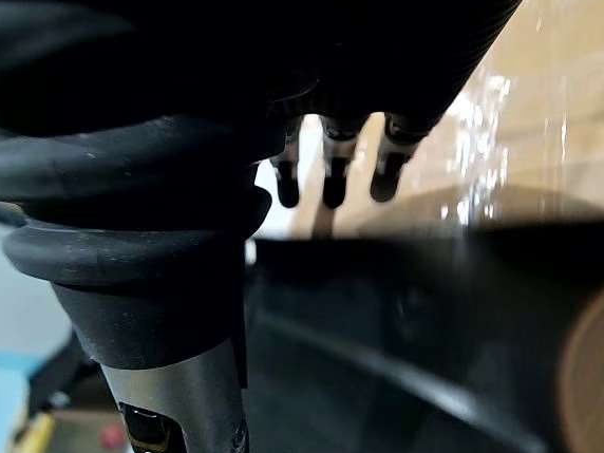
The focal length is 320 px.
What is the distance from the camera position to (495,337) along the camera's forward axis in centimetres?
14.6

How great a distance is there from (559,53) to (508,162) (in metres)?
0.052

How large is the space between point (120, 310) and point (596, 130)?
0.642 ft

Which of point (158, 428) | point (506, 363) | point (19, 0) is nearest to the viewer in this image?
point (19, 0)

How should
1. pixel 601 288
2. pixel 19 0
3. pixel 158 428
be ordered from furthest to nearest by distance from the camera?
1. pixel 601 288
2. pixel 158 428
3. pixel 19 0

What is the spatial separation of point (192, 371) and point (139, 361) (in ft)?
0.043

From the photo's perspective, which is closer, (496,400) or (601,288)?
(601,288)

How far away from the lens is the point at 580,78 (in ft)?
0.486

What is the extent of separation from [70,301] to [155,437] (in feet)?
0.168

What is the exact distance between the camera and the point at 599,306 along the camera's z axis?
144mm

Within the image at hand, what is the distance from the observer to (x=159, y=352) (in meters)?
0.070

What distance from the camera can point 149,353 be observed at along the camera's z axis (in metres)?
0.070

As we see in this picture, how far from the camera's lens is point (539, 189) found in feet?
0.476

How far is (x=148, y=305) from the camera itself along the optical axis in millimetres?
63

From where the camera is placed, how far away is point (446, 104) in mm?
108

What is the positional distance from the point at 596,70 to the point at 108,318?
0.208 meters

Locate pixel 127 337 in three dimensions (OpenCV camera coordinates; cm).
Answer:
(-3.8, 2.4, 6.6)

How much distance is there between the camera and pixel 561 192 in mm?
138

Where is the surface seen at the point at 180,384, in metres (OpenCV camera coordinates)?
(-0.031, 0.040, 0.078)

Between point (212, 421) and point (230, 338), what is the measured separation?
0.044 metres

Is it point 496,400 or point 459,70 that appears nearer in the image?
point 459,70

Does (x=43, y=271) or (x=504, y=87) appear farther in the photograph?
(x=504, y=87)

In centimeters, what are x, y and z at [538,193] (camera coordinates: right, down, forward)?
(9.8, -1.4, 13.7)
